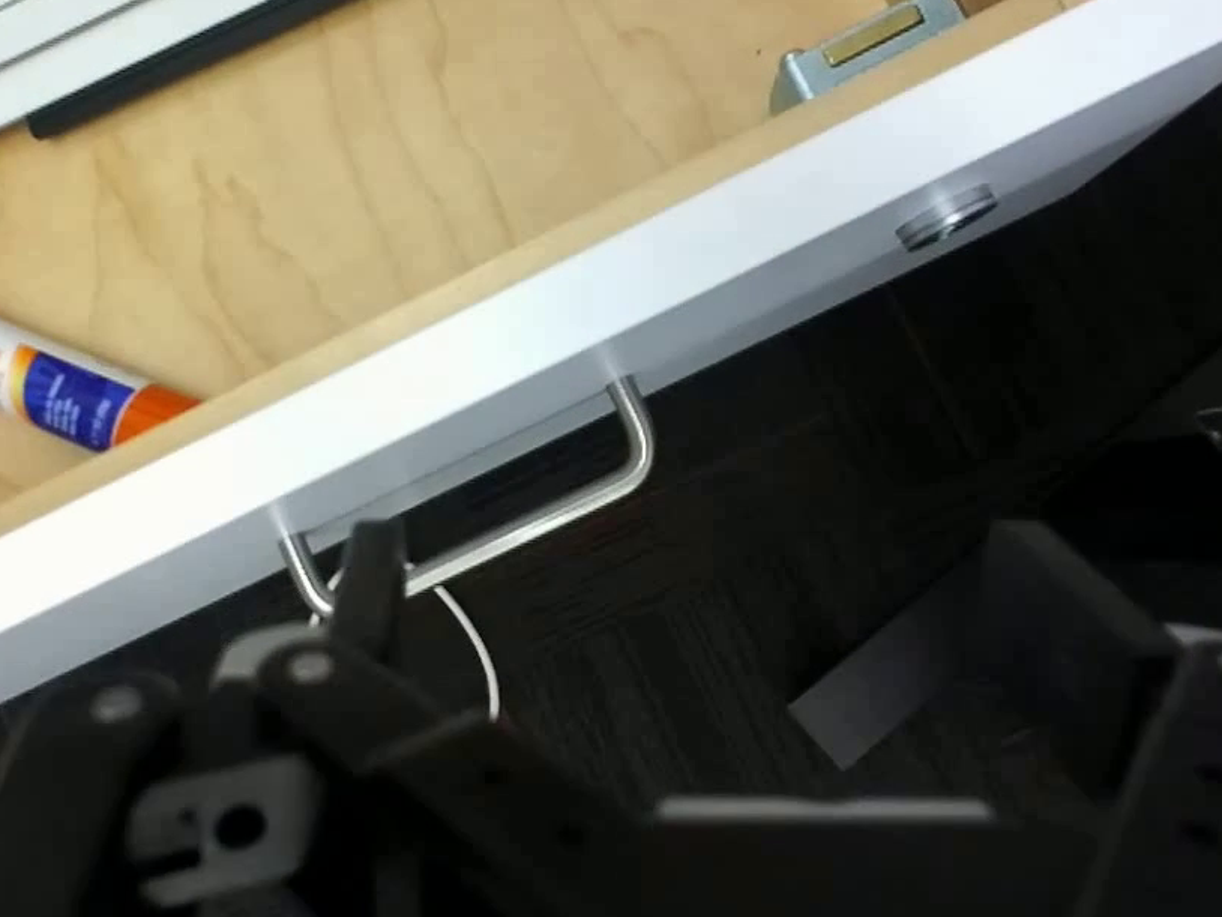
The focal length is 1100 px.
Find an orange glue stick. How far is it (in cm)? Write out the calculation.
Position in the image: (32, 371)
Endpoints: (15, 415), (47, 339)
Apparent span = √((47 − 15)² + (415 − 339)²) = 82 px
Real span ≈ 2.4 cm
Distance from the camera = focal length × real span / apparent span = 1100 × 2.4 / 82 = 32.2 cm
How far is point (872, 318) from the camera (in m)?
0.963
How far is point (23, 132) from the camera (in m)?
0.352
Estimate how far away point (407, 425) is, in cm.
22.8
